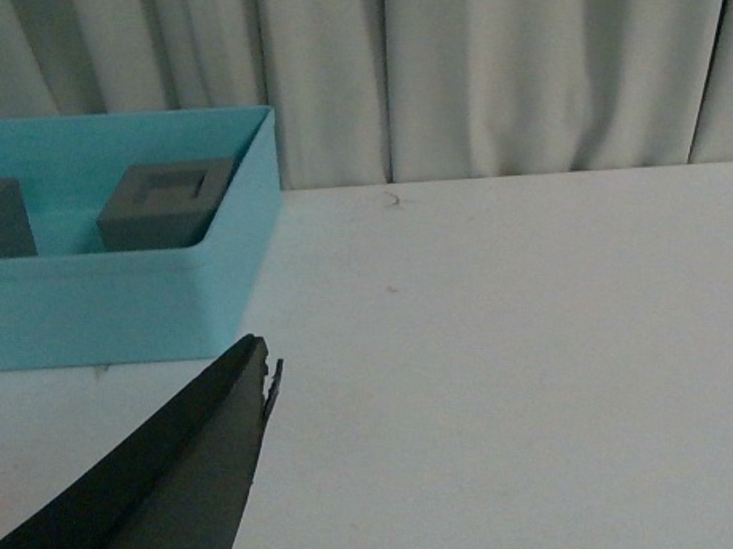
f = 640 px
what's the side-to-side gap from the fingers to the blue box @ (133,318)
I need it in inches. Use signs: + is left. +8.8
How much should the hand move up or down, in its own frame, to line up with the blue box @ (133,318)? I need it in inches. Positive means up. -8.6
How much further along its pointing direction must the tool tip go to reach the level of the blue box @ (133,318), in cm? 25.7
